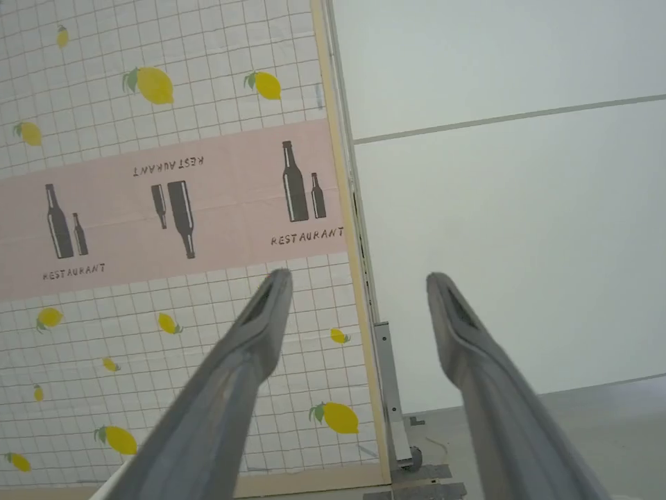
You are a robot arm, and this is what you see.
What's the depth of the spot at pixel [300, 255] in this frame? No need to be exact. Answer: Approximately 33 inches
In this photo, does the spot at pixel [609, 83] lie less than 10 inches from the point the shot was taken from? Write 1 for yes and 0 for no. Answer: 0
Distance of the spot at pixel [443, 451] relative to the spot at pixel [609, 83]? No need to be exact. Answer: Approximately 43 inches
